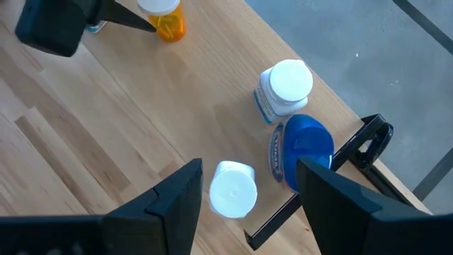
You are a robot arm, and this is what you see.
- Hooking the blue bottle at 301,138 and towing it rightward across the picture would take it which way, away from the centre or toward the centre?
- Away from the centre
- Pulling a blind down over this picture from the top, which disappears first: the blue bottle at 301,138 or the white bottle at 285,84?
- The white bottle
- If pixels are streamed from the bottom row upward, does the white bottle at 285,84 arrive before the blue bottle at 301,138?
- No
